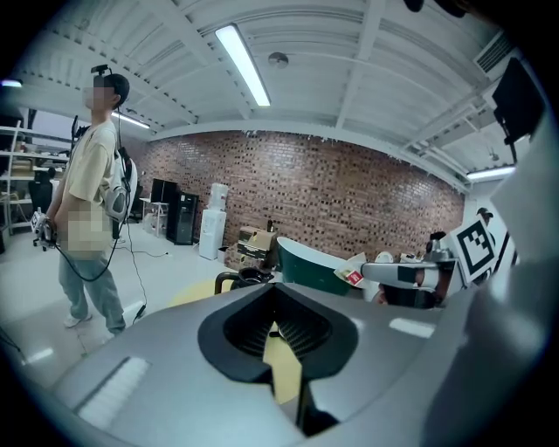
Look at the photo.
So how far away from us is pixel column 327, row 146 in this picture? Roughly is fine. Around 194 centimeters.
Tell me the distance between the camera and the tea bag at column 353, row 276. Roughly is fine. It's roughly 18 centimeters from the lens.
What depth does the camera see pixel column 219, row 179 at? Roughly is fine. Close to 236 centimeters.
Tell me the distance between the camera and pixel column 329, row 260. Roughly is fine. Roughly 193 centimeters.
what is distance between the tea bag at column 353, row 276 and pixel column 329, row 260
Roughly is fine. I get 195 centimeters.
Which of pixel column 327, row 158 and pixel column 207, row 140 is at the greater distance from the camera? It would be pixel column 207, row 140.
How far off is pixel column 327, row 146 from pixel column 219, row 179? Roughly is fine. My estimate is 205 centimeters.
Estimate depth: pixel column 180, row 195. Roughly is fine. I'd estimate 212 centimeters.
